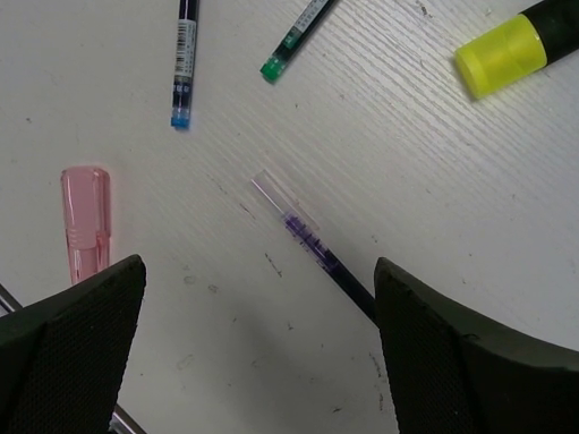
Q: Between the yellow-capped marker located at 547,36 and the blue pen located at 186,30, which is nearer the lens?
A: The yellow-capped marker
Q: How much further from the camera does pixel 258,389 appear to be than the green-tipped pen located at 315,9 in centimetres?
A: 4.0 centimeters
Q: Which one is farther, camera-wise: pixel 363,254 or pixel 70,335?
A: Pixel 363,254
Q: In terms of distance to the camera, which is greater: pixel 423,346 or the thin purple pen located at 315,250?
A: The thin purple pen located at 315,250
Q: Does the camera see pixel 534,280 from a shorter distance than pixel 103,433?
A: No
